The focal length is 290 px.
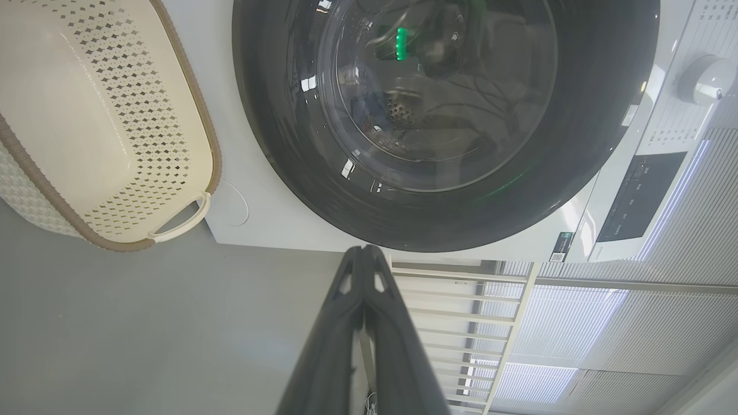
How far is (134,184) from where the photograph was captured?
0.400 metres

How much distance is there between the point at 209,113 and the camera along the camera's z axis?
402mm

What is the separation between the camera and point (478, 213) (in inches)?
15.70

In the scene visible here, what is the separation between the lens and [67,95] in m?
0.356

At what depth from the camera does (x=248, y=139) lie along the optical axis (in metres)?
0.421

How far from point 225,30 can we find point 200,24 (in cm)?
3.0

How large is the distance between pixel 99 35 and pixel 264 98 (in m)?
0.207

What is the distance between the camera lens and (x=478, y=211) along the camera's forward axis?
0.399 meters

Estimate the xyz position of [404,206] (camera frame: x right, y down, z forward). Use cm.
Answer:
(5.1, -0.1, 42.3)

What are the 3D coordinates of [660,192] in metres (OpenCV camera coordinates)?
(0.405, -0.020, 0.386)

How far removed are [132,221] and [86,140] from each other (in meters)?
0.150

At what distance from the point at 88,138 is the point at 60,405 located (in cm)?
34.9

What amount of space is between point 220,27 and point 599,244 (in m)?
0.605

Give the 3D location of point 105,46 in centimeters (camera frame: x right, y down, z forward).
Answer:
(-31.9, -19.4, 33.3)

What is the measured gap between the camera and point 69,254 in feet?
1.209

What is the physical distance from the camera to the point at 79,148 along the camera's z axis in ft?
1.248

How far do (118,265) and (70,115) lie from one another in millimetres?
224

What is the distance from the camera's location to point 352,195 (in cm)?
42.3
